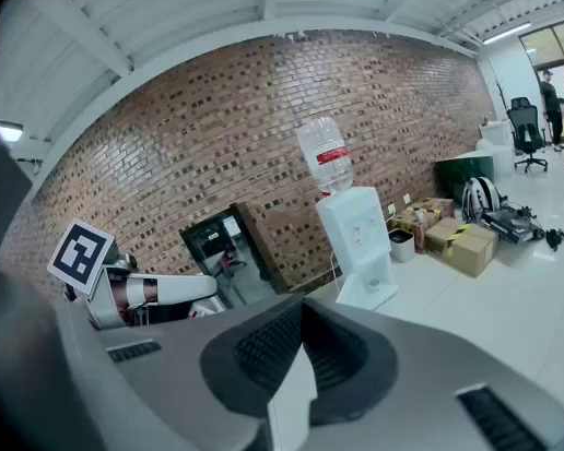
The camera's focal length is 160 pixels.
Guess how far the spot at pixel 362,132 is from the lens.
125.1 cm
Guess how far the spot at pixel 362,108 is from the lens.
119.6 cm
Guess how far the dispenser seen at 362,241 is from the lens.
88.1 cm
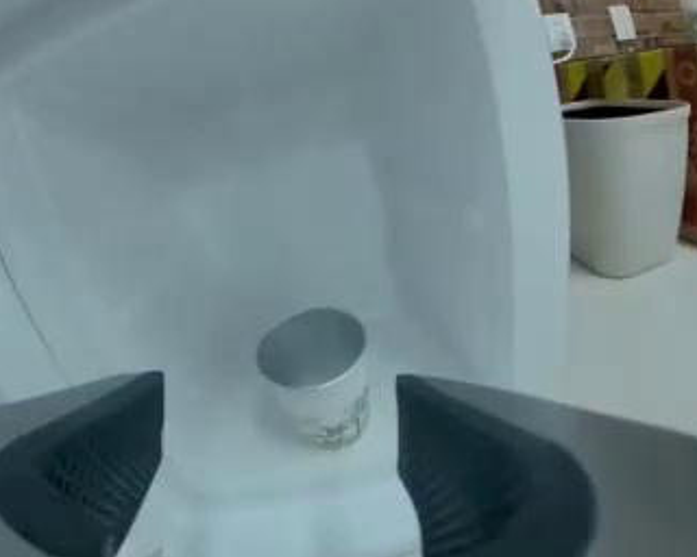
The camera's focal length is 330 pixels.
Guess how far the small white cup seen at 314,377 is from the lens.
18.7 cm
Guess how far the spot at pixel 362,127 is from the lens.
26.6 cm
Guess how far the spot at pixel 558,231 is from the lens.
16.1 cm
